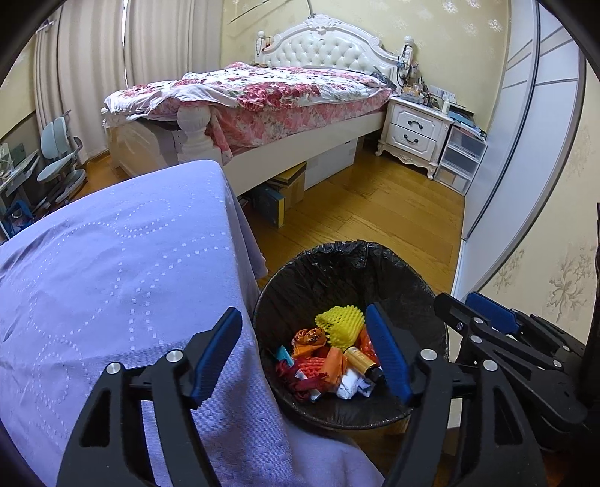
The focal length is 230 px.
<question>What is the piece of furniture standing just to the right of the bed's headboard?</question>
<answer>A white nightstand</answer>
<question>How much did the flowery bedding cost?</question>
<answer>The photo doesn't show what the bedding cost, so I can't tell.</answer>
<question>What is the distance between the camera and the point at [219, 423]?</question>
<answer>approx. 8.9 centimeters</answer>
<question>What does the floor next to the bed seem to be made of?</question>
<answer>It seems to be made of wood or a wood-look laminate.</answer>
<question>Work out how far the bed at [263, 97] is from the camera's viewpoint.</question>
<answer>approx. 60.4 centimeters</answer>
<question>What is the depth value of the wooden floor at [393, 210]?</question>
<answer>approx. 124.2 centimeters</answer>
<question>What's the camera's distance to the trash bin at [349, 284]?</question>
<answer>approx. 36.3 centimeters</answer>
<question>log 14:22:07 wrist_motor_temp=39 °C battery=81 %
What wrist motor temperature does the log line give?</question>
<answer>The log line gives a wrist motor temperature of 39 °C.</answer>
